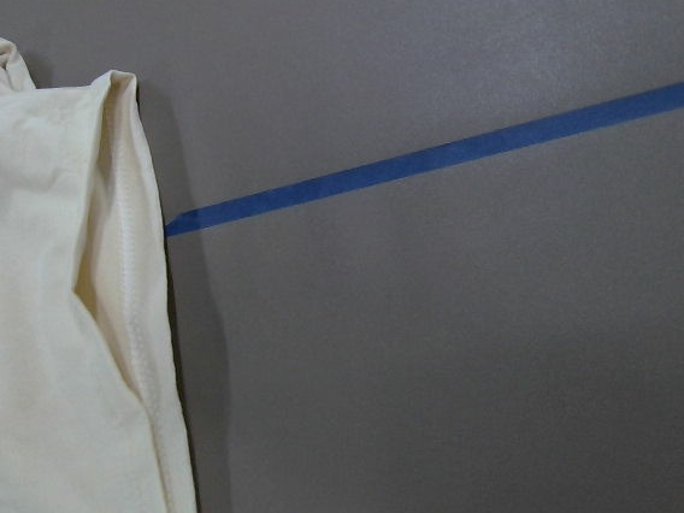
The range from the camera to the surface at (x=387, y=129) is twenty-four centimetres.
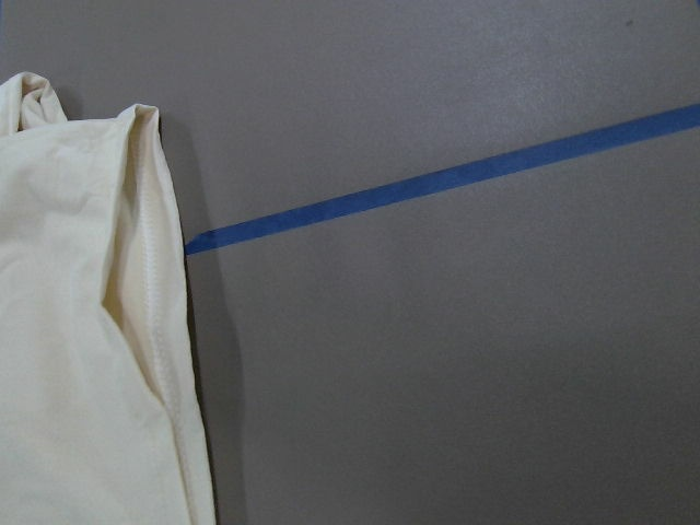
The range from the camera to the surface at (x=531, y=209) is twenty-two centimetres.
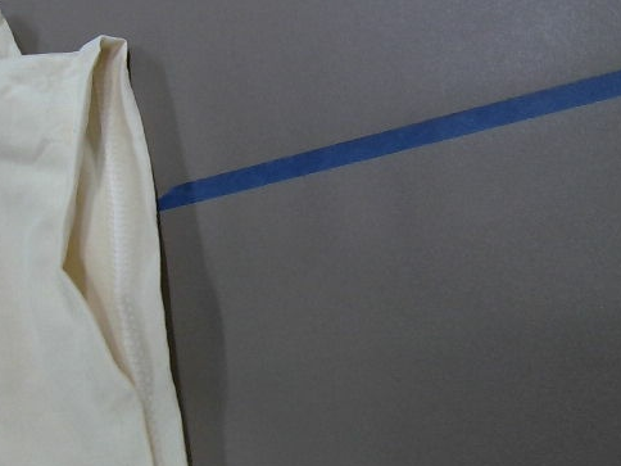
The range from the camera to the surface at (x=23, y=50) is thirty-two centimetres.
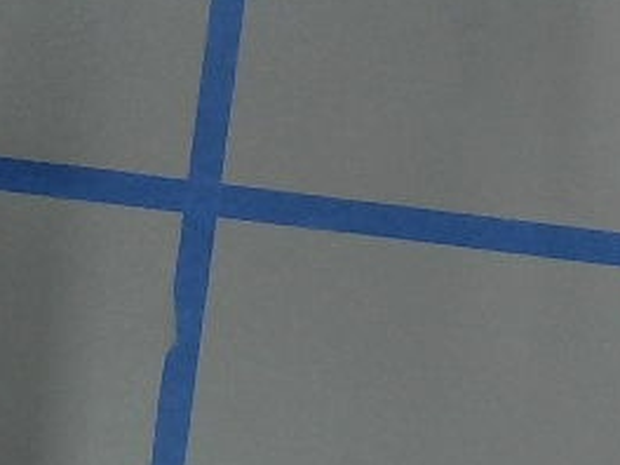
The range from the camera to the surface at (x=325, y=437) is thirty-two centimetres.
